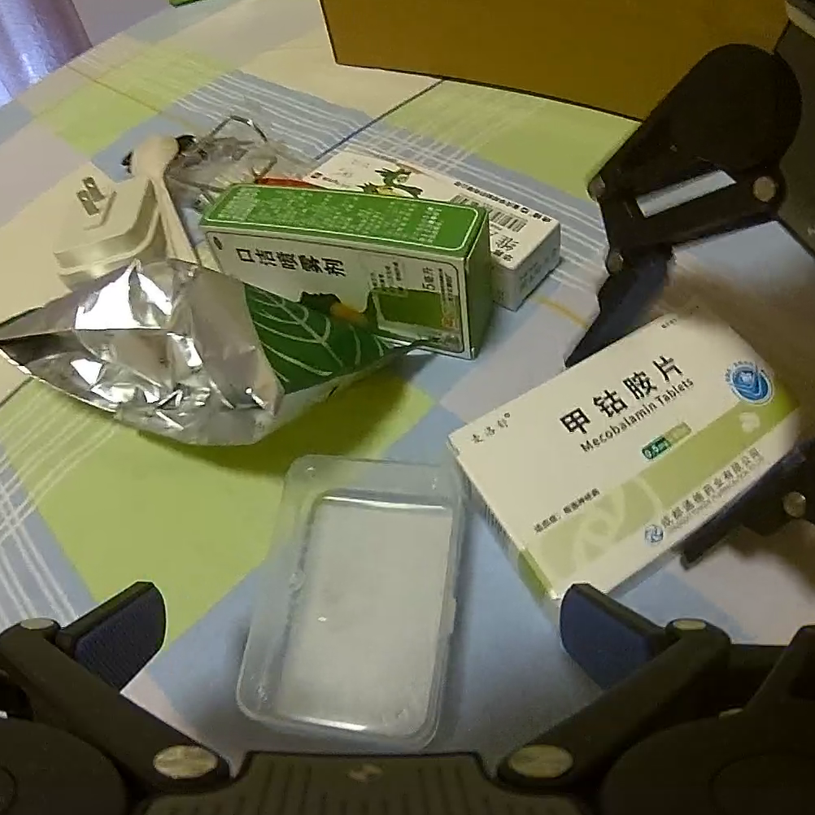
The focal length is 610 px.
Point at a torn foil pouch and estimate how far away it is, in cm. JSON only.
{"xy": [189, 353], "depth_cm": 21.1}
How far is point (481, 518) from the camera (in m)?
0.208
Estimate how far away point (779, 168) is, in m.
0.129
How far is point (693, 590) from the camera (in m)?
0.180
